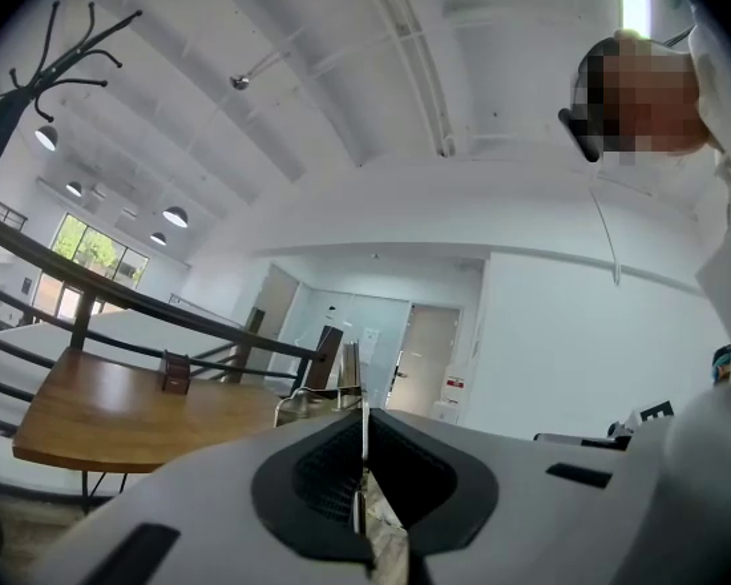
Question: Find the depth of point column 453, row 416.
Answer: 193.8 cm

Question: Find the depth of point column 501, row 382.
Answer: 107.1 cm

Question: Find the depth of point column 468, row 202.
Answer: 163.8 cm

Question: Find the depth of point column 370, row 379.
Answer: 341.7 cm

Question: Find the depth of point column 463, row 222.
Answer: 158.3 cm

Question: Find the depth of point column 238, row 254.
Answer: 344.0 cm

